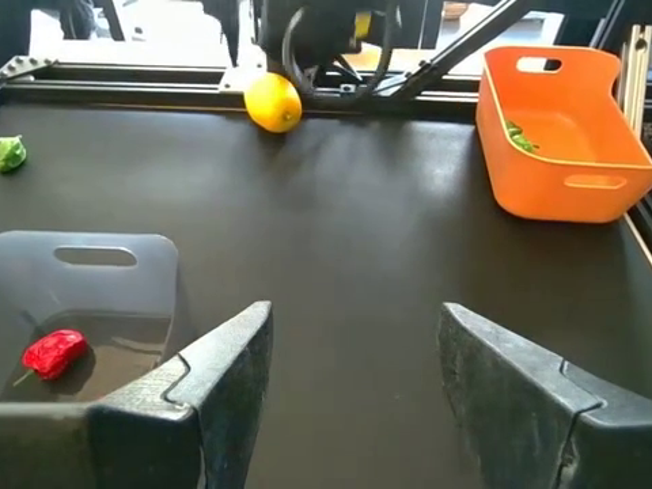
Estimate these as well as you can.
Give me the range from the camera to the surface at (587, 75). Report lengths in inches. Just the number.
Answer:
18.9
quick q: the surface at (552, 258) farther from cam than the surface at (249, 344)?
Answer:
yes
quick check: the surface at (576, 352) or the surface at (307, 198) closer to cam?
Answer:
surface at (576, 352)
How far does the surface at (553, 341) lie from the point of view of this shot (inches)? Just the number.
Answer:
13.1
please estimate depth for the surface at (209, 276)
Report lengths in inches. Just the number.
Answer:
14.5
How far do you reckon the surface at (552, 258) is from the surface at (307, 198) (inches)? Just the number.
Answer:
9.0
If I drew a straight line from the surface at (553, 341) to the surface at (209, 276), how long would it be (inches)? Just the number.
Answer:
10.8
